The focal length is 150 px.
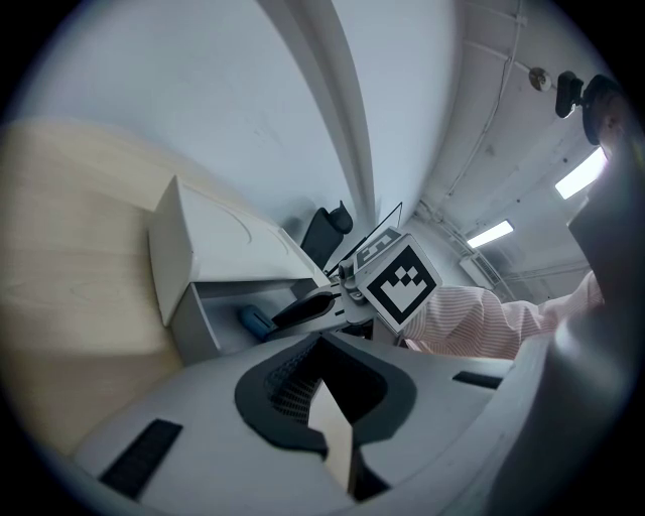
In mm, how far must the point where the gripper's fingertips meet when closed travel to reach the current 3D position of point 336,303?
63

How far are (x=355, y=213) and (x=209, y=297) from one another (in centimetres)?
175.7

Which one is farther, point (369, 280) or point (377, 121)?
point (377, 121)

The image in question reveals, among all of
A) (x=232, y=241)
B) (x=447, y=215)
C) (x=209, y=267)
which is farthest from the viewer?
(x=447, y=215)

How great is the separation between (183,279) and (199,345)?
47 millimetres

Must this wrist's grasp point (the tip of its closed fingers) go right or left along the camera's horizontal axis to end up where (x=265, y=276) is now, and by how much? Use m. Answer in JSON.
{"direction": "left", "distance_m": 0.069}

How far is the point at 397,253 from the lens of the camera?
0.121 metres

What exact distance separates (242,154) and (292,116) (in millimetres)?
291

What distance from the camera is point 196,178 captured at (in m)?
0.367

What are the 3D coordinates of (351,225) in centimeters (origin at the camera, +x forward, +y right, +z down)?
(126.1, 26.0, -24.9)

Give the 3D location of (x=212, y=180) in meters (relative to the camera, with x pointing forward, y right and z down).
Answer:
(0.470, -0.409, -0.279)

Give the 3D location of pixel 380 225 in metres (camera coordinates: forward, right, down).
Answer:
(1.491, 0.617, -0.303)

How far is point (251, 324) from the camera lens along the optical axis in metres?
0.163

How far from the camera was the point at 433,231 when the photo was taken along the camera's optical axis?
3443 mm

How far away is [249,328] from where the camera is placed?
162 millimetres

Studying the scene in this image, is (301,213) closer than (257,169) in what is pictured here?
No

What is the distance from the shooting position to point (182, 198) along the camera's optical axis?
12.7 centimetres

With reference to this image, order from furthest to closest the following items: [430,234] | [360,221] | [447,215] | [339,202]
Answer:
1. [430,234]
2. [447,215]
3. [360,221]
4. [339,202]

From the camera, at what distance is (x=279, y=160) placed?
702 mm

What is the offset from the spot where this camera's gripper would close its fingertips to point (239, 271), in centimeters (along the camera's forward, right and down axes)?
(2.0, -8.3, -3.8)

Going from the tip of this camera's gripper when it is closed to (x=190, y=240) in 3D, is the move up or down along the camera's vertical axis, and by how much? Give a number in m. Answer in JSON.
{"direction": "up", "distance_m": 0.064}

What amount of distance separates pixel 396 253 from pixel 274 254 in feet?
0.566

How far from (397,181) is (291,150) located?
50.23 inches

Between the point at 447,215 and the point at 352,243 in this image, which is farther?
the point at 447,215

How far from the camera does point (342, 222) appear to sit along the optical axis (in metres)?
1.180

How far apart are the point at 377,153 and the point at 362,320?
3.729 feet

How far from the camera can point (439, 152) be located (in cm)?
172.2
